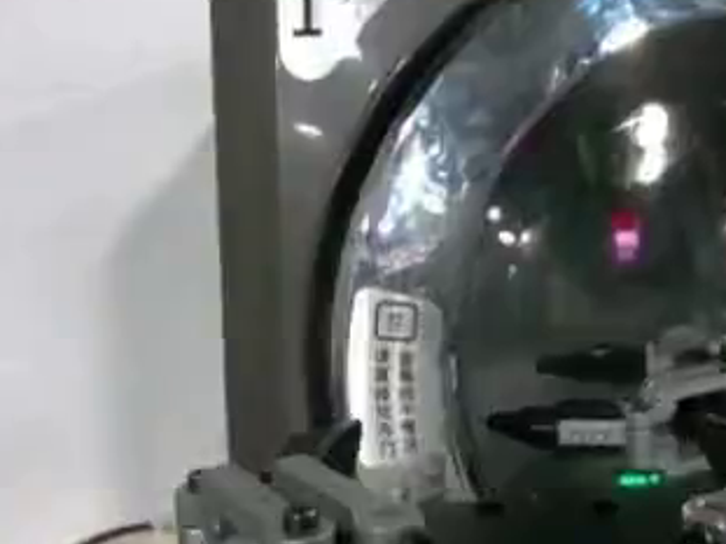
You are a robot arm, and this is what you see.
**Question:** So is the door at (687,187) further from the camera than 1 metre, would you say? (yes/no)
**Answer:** No

